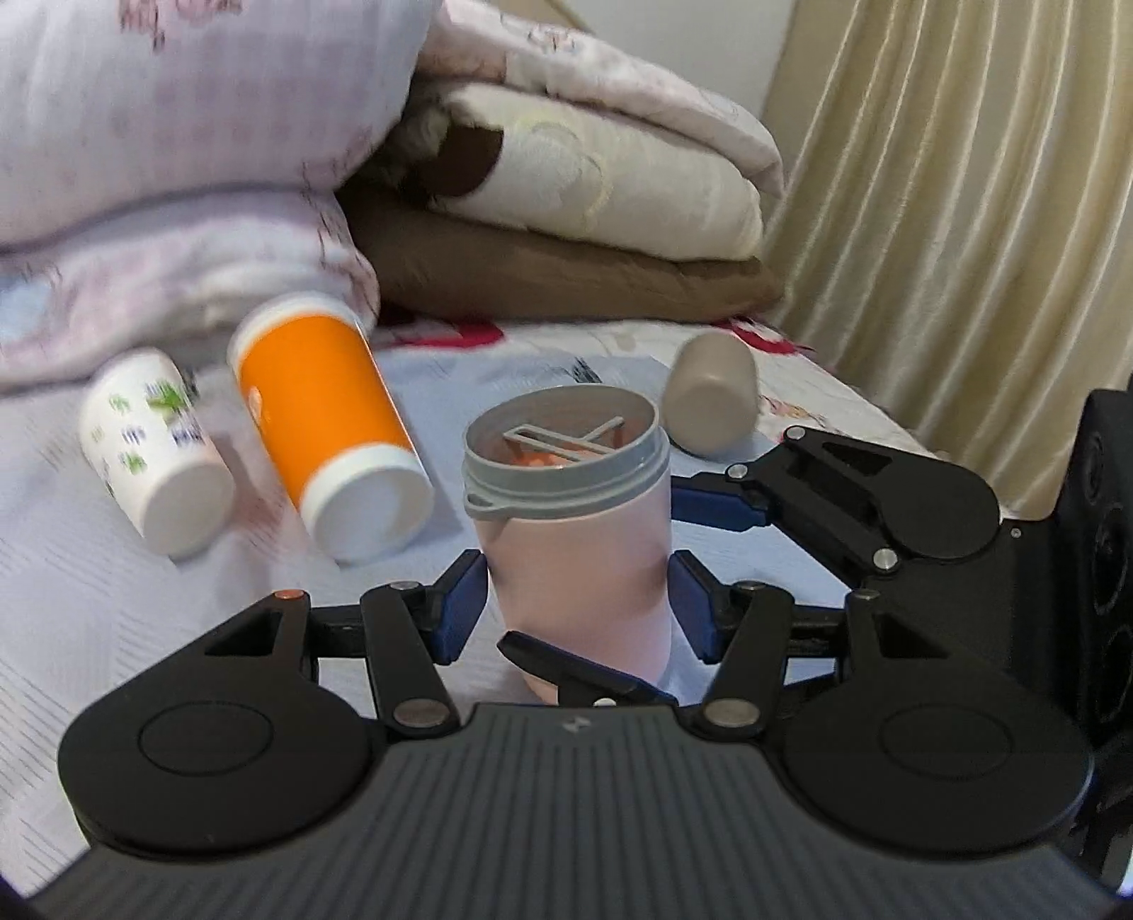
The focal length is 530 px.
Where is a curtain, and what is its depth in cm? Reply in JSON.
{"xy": [955, 213], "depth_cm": 78.3}
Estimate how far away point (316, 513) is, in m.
0.195
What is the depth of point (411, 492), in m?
0.222
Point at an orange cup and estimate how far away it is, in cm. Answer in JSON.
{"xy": [330, 432], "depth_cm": 20.9}
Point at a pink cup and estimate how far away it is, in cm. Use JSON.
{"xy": [580, 560], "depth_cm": 13.5}
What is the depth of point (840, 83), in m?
0.935
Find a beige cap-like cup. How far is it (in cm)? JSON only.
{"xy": [712, 403], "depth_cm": 37.0}
